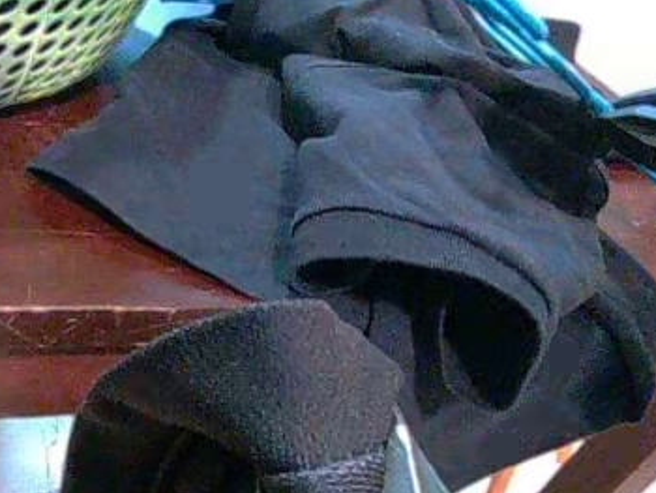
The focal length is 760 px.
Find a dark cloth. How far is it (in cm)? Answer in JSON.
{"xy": [276, 388], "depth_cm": 7.5}
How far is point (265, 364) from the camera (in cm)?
7.6
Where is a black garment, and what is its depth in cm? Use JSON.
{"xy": [334, 143], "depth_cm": 29.1}
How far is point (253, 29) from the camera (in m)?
0.39
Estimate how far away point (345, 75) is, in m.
0.34
